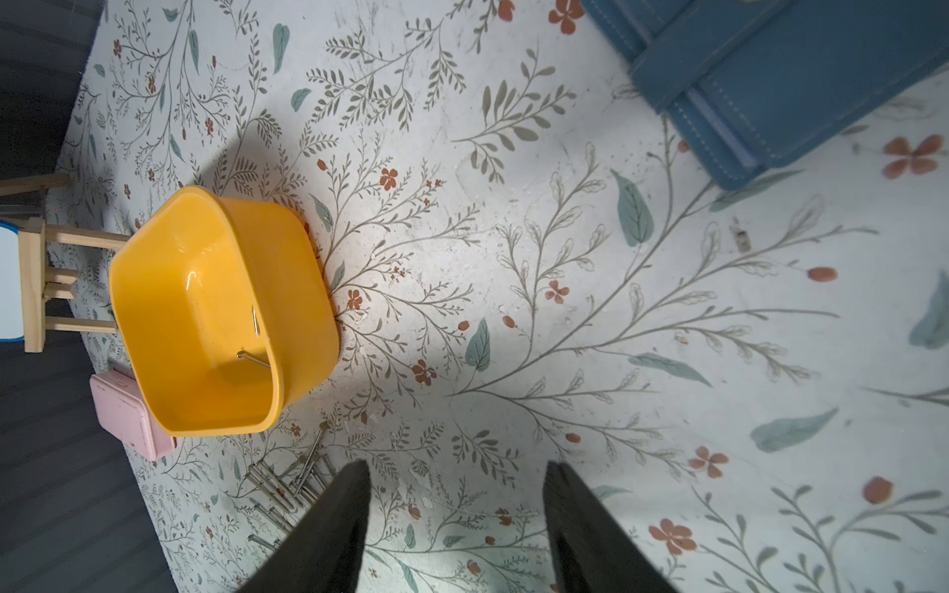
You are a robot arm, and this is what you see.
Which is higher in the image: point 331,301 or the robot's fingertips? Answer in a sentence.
In the image, point 331,301 appears higher than the robot's fingertips.
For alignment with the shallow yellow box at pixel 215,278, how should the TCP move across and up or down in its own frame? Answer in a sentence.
The alignment correction needed for the shallow yellow box at pixel 215,278 in the gripper's frame is 25.4 centimetres left and 5.5 centimetres down.
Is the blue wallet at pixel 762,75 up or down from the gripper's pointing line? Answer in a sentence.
In the gripper's own frame, pointing straight at the blue wallet at pixel 762,75 requires the gripper to move up.
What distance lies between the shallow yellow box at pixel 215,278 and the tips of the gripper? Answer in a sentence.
The shallow yellow box at pixel 215,278 is 35.7 centimetres away.
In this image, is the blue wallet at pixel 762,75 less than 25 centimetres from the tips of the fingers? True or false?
true
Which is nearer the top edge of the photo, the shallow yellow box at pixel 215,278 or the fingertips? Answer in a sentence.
The shallow yellow box at pixel 215,278 is nearer the top of the photo than the fingertips.
